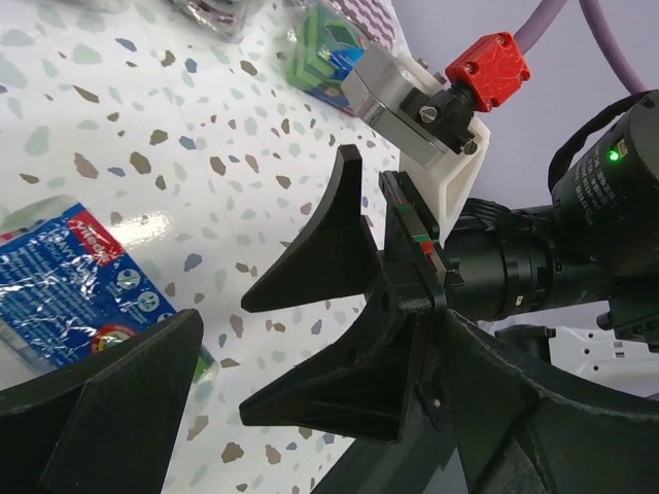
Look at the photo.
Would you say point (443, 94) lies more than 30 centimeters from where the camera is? Nope.
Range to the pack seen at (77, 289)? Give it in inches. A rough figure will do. 8 inches from the camera.
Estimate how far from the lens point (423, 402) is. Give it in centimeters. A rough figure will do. I'd estimate 50 centimeters.
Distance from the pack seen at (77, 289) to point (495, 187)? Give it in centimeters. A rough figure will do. They're about 70 centimeters apart.
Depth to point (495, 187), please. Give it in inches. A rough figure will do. 29 inches from the camera.
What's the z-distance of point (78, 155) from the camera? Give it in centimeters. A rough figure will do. I'd estimate 29 centimeters.
